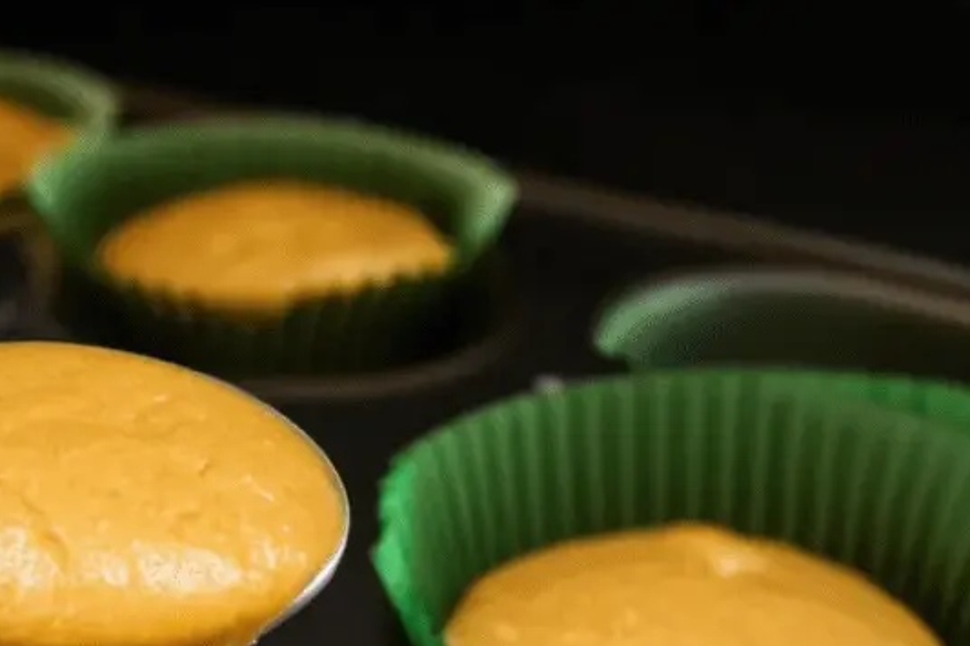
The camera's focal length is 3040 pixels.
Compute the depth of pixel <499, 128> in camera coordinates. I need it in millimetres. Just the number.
469

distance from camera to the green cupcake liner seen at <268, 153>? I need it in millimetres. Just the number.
476

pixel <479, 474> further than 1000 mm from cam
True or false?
false

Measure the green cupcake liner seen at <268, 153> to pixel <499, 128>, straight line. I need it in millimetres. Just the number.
36

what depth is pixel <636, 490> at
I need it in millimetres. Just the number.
404

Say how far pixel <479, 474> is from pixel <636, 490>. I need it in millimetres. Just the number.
25

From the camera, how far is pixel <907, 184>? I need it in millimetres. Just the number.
436

